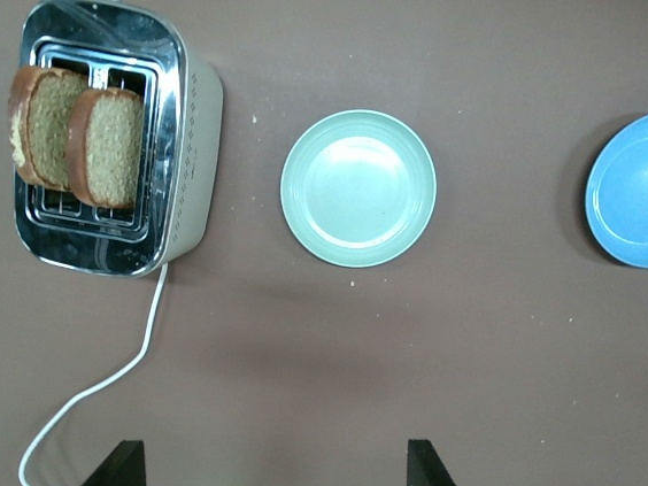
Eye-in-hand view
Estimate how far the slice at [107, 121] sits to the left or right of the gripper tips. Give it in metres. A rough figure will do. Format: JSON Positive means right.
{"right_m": -0.16}
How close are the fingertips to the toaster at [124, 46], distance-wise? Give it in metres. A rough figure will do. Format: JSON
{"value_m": 0.38}
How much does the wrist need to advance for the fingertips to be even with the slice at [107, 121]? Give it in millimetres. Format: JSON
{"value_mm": 236}
